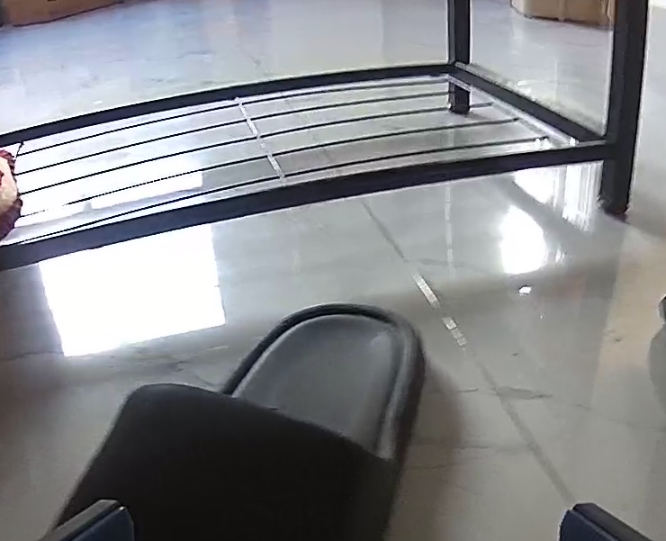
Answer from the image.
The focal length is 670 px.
the black slide sandal @ (254, 446) camera distance (mm): 218
camera-nearest of the surface at (445, 104) and the surface at (130, 62): surface at (445, 104)
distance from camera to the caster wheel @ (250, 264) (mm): Not visible
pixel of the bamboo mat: Bamboo mat not found
the surface at (160, 431) observed depth (mm): 223
